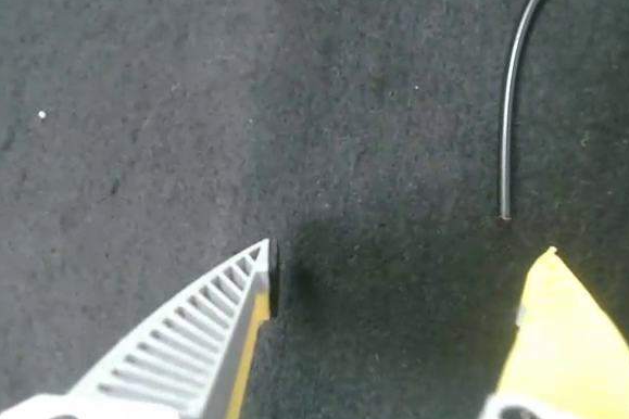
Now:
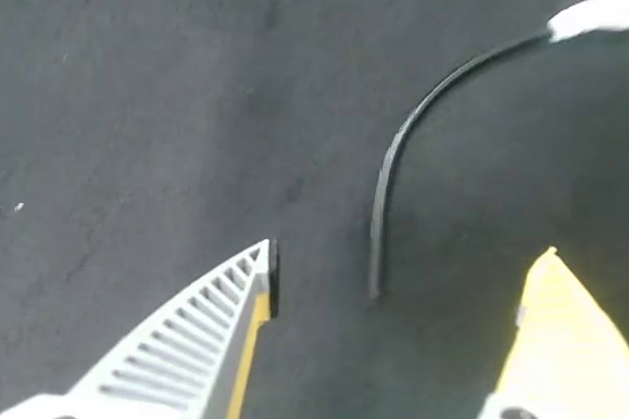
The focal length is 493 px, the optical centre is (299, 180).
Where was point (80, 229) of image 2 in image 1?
[117, 132]
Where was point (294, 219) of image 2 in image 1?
[386, 110]
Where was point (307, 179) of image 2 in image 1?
[403, 56]
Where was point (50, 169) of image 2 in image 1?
[75, 59]
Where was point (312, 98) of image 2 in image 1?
out of view
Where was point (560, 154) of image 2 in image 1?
out of view
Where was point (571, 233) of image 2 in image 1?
out of view
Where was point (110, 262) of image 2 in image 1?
[155, 171]
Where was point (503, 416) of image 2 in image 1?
on the gripper
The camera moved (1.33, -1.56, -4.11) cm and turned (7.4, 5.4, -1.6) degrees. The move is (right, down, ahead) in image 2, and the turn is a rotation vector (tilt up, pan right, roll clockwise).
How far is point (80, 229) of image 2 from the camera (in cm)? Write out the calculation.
Same point in image 1: (117, 132)
Lens distortion: small
Corrected for the turn = (117, 132) rotated by (-7.4, -5.4, 1.6) degrees = (64, 189)
Disparity in y = 189 - 229 = -40 px
Pixels from centre = 189 - 180 = 9 px
Depth = (focal length * move down - pixels from centre * move ahead) / disparity = (493 * (-1.56) - 9 * (-4.11)) / (-40) = (-769.08 - (-36.99)) / (-40) = -732.09 / (-40) = 18.3 cm
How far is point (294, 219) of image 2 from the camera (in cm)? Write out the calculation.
Same point in image 1: (386, 110)
Lens distortion: small
Corrected for the turn = (386, 110) rotated by (-7.4, -5.4, 1.6) degrees = (339, 176)
Disparity in x = 339 - 294 = 45 px
Pixels from centre = 339 - 299 = 40 px
Depth = (focal length * move right - pixels from centre * move ahead) / disparity = (493 * 1.33 - 40 * (-4.11)) / 45 = (655.69 - (-164.4)) / 45 = 820.09 / 45 = 18.2 cm
